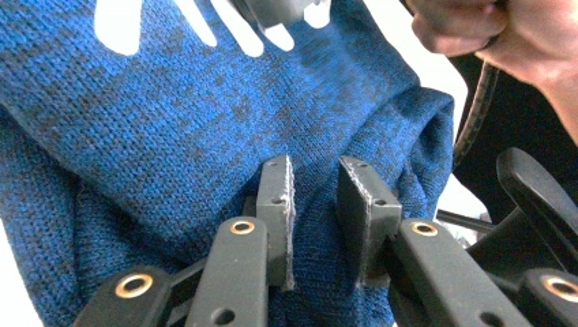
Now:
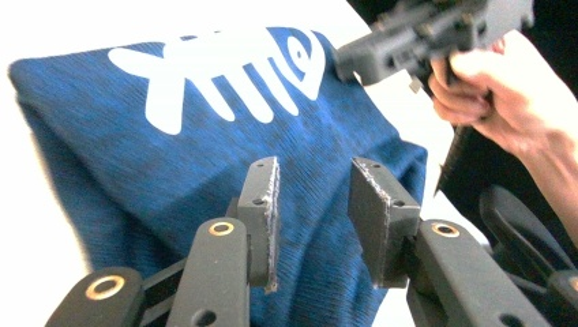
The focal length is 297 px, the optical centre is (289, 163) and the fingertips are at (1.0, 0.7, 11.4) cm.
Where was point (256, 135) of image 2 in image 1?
[245, 74]
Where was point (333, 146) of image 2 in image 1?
[342, 94]
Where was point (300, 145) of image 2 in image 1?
[300, 91]
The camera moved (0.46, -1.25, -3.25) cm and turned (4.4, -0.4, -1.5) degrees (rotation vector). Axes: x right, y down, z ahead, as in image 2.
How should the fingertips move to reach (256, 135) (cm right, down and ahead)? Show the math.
Match in image 1: (245, 74)
Lens distortion: small
Without the rotation = (245, 74) rotated by (-4.4, 0.4, 1.5) degrees = (250, 97)
Parallax in y = 97 - 135 = -38 px
Pixels from centre = 97 - 163 = -66 px
Depth = (focal length * move down - pixels from centre * move ahead) / parallax = (297 * (-1.25) - (-66) * (-3.25)) / (-38) = (-371.25 - 214.5) / (-38) = -585.75 / (-38) = 15.4 cm
Right of the camera = (x - centre x) * depth / focal length = (256 - 289) * 15.4 / 297 = -1.7 cm
Down from the camera = (y - centre y) * depth / focal length = (135 - 163) * 15.4 / 297 = -1.5 cm
Offset = (right, down, depth) - fingertips = (-1.7, -1.5, 15.4) - (1.0, 0.7, 11.4) = (-2.7, -2.2, 4.0) cm
Would closing now pinch that exact spot? no
